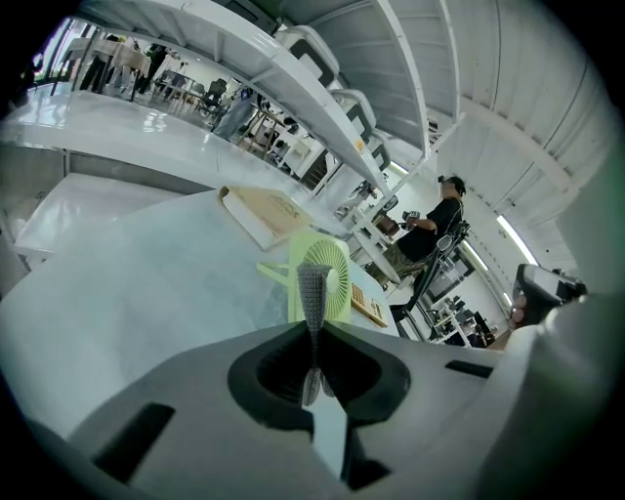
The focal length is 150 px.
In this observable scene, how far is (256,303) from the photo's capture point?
0.612 ft

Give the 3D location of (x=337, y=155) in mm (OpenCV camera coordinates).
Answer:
(225, -788, 1139)

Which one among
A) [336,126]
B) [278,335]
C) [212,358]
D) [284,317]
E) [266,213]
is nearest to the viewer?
[212,358]

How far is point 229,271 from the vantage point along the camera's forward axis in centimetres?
19.1

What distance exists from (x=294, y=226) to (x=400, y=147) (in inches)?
180.52

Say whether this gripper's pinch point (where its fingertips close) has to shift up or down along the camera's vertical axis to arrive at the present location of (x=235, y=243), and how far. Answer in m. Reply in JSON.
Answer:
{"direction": "up", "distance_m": 0.059}

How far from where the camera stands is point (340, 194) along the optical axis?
4.548 feet

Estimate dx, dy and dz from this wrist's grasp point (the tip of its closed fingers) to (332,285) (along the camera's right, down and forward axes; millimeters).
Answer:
(22, 1, 93)

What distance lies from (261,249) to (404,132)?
122.9 centimetres

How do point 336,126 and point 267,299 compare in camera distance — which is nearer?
point 267,299

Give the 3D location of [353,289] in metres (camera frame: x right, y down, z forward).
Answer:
(0.106, 0.108, 0.358)

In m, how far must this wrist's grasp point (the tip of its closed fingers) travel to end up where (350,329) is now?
0.03

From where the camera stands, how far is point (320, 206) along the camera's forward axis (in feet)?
3.76

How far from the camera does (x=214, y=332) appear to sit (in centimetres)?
12.5

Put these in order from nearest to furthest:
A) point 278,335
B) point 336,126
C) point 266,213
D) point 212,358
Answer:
point 212,358
point 278,335
point 266,213
point 336,126

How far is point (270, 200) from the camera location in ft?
1.12

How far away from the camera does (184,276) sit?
13.9 centimetres

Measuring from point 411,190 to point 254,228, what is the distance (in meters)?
5.06

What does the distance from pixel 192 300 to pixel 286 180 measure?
3.295 feet

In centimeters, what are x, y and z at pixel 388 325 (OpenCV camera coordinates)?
(20.7, 21.3, 34.3)

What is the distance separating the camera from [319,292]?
0.307 ft

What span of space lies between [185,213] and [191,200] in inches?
1.72

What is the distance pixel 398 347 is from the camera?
6.1 cm

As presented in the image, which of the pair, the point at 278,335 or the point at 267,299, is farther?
the point at 267,299

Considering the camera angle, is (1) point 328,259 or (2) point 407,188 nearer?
(1) point 328,259

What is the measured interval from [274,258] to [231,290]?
0.12 m

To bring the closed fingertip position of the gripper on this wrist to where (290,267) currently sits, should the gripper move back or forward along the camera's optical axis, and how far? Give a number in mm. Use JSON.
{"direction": "forward", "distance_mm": 52}
